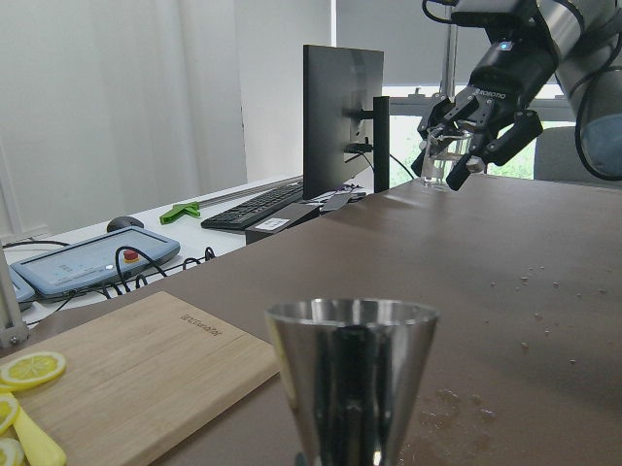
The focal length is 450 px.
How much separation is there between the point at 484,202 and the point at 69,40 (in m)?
2.194

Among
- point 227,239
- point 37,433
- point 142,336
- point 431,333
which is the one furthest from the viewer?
point 227,239

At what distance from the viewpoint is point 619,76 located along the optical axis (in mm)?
525

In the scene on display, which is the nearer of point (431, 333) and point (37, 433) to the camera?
point (431, 333)

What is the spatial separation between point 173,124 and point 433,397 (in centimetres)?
239.2

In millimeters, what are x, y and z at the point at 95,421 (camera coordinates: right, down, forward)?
(-186, 161, 388)

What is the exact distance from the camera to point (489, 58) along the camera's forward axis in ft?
1.628

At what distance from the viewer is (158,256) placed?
3.225 ft

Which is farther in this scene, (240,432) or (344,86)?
(344,86)

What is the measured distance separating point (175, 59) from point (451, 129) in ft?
7.195

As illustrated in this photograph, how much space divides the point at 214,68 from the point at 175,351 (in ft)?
7.000

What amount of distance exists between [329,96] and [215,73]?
5.114ft

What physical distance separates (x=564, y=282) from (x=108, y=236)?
98.0 cm

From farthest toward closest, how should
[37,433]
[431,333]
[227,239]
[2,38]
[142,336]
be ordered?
[2,38]
[227,239]
[142,336]
[37,433]
[431,333]

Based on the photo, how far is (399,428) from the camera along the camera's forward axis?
0.111 m

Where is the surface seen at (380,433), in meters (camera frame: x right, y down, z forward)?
(0.017, 0.048, 0.109)

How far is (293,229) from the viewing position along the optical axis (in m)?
0.903

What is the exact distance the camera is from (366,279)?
0.678m

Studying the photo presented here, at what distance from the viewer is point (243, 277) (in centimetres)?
69.7

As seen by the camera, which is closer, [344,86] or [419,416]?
[419,416]

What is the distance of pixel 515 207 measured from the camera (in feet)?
3.280

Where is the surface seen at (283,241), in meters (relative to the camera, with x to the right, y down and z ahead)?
(-0.053, 0.011, 0.840)

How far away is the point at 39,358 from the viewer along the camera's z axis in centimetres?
46.4
